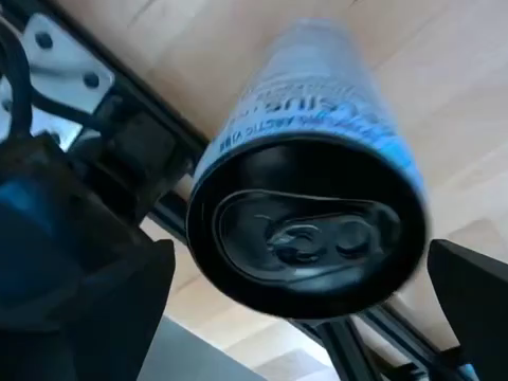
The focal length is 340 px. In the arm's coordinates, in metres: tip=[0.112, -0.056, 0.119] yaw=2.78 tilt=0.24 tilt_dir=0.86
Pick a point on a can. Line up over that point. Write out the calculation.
Can: at (308, 223)
Going straight down, the gripper lands at: (297, 253)
Gap right in the picture: about 0.002 m
Gap up in the picture: about 0.026 m
Picture right, in the arm's axes = (cos(yaw), sin(yaw)) = (cos(2.78), sin(2.78)) = (-0.935, 0.354)
Picture up, in the arm's axes = (-sin(yaw), cos(yaw)) = (-0.354, -0.935)
Move = gap right * picture right + gap up * picture up = 0.002 * (-0.935, 0.354) + 0.026 * (-0.354, -0.935) = (-0.011, -0.024) m
New position = tip + move = (0.112, -0.056) + (-0.011, -0.024) = (0.101, -0.080) m
Length of the move = sqrt((-0.011)^2 + (-0.024)^2) = 0.026 m
Lined up to begin with (within 0.02 m)? 0.026 >= 0.02, so no
